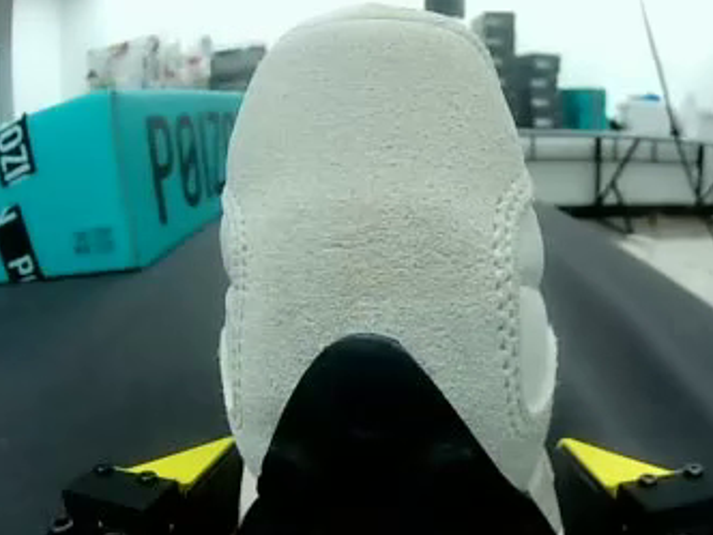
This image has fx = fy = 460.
Input: Which would the camera see as farther away: pixel (x=144, y=400) or pixel (x=54, y=488)?
(a) pixel (x=54, y=488) (b) pixel (x=144, y=400)
Output: (b)
Input: At what distance from the camera does pixel (x=134, y=346) appear?
(a) 23.3 centimeters (b) 10.7 centimeters
Output: (a)
Input: I'd like to know the distance between pixel (x=144, y=400) and pixel (x=258, y=123).
(a) 3.3 centimeters (b) 7.1 centimeters (c) 15.4 centimeters (d) 33.3 centimeters
Output: (c)
Input: pixel (x=233, y=374) further from lens than pixel (x=187, y=155)
(a) Yes (b) No
Output: (b)
Input: Is pixel (x=258, y=123) further back in the scene than pixel (x=585, y=179)?
(a) Yes (b) No
Output: (b)
Input: Between pixel (x=585, y=179) and pixel (x=54, y=488), how far is it?
(a) 358.1 centimeters (b) 238.5 centimeters (c) 537.8 centimeters (d) 807.7 centimeters
Output: (a)
